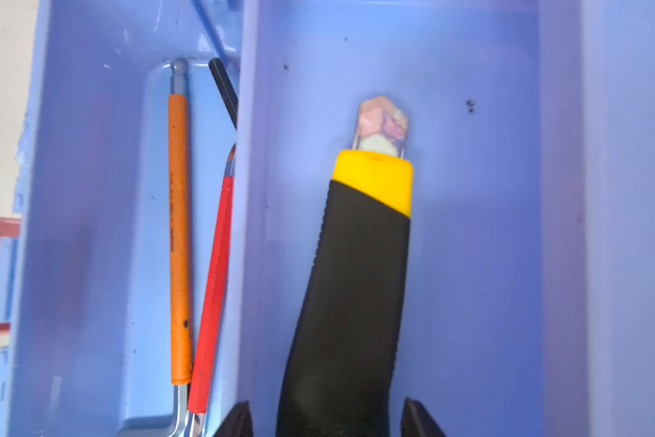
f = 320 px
Someone who gets it wrong says the orange hex key seen at 179,247 is on which side of the gripper in the camera view, left or right? Return JSON.
Answer: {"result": "right"}
Which way should the red hex key seen at 214,287 slide to get farther from the centre of the photo, left or right? Return JSON.
Answer: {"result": "left"}
Hand placement for shoving the orange hex key seen at 179,247 toward the gripper: left or right side of it, from the camera's view? Return JSON.
Answer: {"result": "left"}
